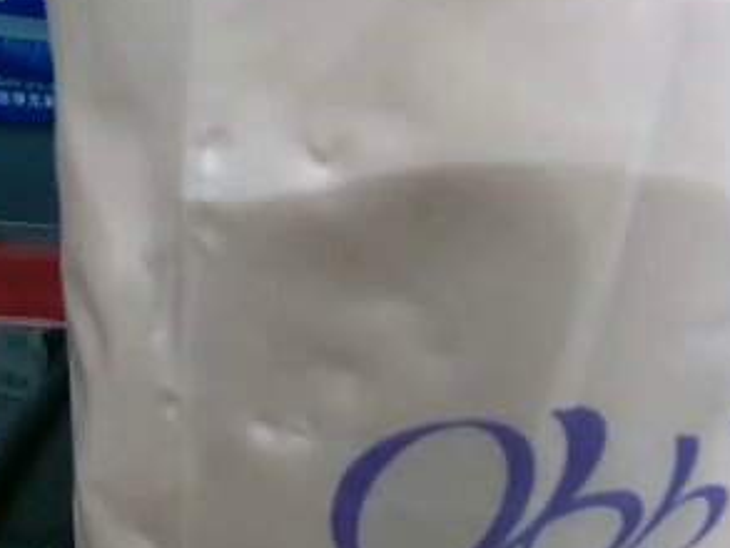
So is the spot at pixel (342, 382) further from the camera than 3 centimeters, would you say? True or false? True
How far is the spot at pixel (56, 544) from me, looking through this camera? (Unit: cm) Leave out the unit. 7.6
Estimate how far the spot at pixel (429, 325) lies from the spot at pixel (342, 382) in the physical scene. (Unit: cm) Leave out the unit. 0.8
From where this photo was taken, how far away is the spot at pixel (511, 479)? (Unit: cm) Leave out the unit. 6.4
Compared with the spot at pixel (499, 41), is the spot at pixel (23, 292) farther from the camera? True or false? True
